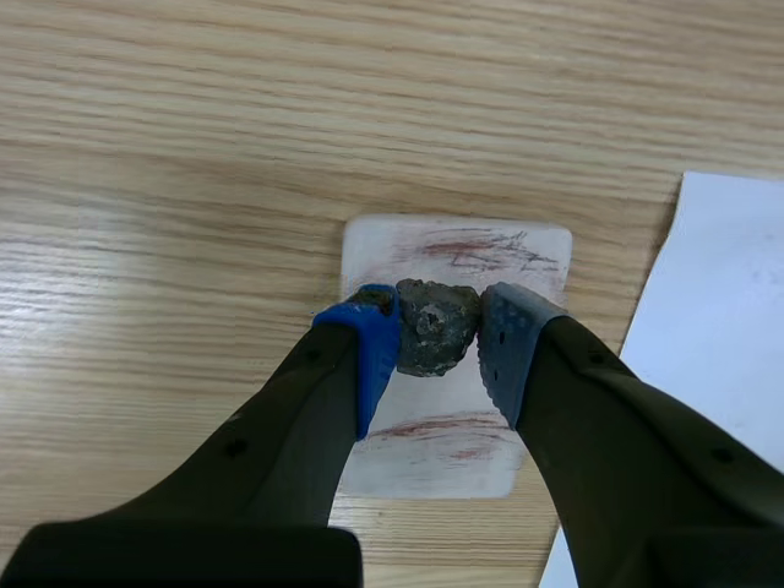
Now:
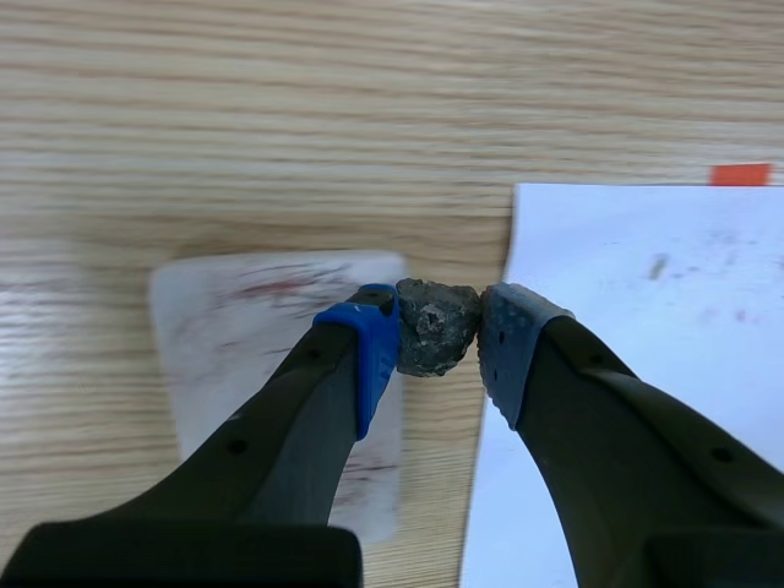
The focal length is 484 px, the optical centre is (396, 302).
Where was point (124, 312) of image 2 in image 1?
[309, 259]
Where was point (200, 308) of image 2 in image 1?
[386, 259]
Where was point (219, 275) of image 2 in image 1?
[409, 231]
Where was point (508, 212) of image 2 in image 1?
[672, 199]
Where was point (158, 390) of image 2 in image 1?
hidden
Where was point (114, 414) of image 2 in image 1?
[281, 351]
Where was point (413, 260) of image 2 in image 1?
[576, 236]
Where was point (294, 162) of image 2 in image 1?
[484, 134]
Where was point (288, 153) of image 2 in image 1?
[480, 126]
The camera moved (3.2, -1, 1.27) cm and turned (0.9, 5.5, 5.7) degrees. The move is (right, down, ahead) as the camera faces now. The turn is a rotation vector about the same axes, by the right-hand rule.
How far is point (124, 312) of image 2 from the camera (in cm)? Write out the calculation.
Same point in image 1: (309, 259)
Lens distortion: small
Without the rotation = (309, 259) rotated by (-0.9, -5.5, -5.7) degrees = (257, 277)
Parallax in x = 257 - 124 = 133 px
Pixels from centre = 257 - 396 = -139 px
Depth = (focal length * move right - pixels from centre * move ahead) / parallax = (484 * 3.2 - (-139) * 1.27) / 133 = (1548.8 - (-176.53)) / 133 = 1725.33 / 133 = 13.0 cm
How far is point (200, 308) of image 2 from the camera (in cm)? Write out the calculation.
Same point in image 1: (386, 259)
Lens distortion: small
Without the rotation = (386, 259) rotated by (-0.9, -5.5, -5.7) degrees = (336, 270)
Parallax in x = 336 - 200 = 136 px
Pixels from centre = 336 - 396 = -60 px
Depth = (focal length * move right - pixels from centre * move ahead) / parallax = (484 * 3.2 - (-60) * 1.27) / 136 = (1548.8 - (-76.2)) / 136 = 1625 / 136 = 11.9 cm
